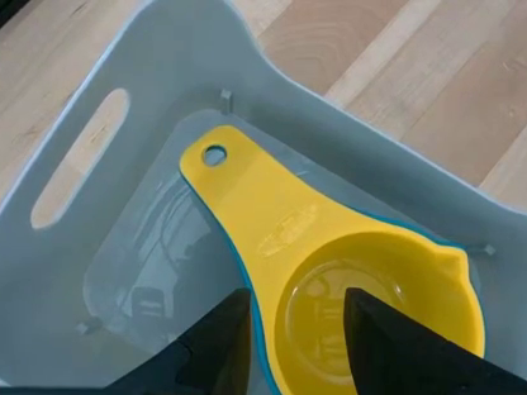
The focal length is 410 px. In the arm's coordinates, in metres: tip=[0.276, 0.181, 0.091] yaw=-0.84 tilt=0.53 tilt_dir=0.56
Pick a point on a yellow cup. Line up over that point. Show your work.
Yellow cup: pixel (321, 314)
Where the gripper would land: (276, 303)
Offset right in the image ≈ 0.024 m
Offset up in the image ≈ -0.005 m
Image right, in the arm's axes = (cos(yaw), sin(yaw)) = (cos(-0.84), sin(-0.84)) = (0.667, -0.745)
Image up, in the arm's axes = (-sin(yaw), cos(yaw)) = (0.745, 0.667)
Move = offset right · image right + offset up · image up = 0.024 · (0.667, -0.745) + (-0.005) · (0.745, 0.667) = (0.012, -0.021) m
Target = tip + move = (0.276, 0.181) + (0.012, -0.021) = (0.288, 0.160) m
Length of the move = √(0.012² + (-0.021)²) = 0.024 m
Lined up before moving (within 0.02 m)? 0.024 ≥ 0.02, so no
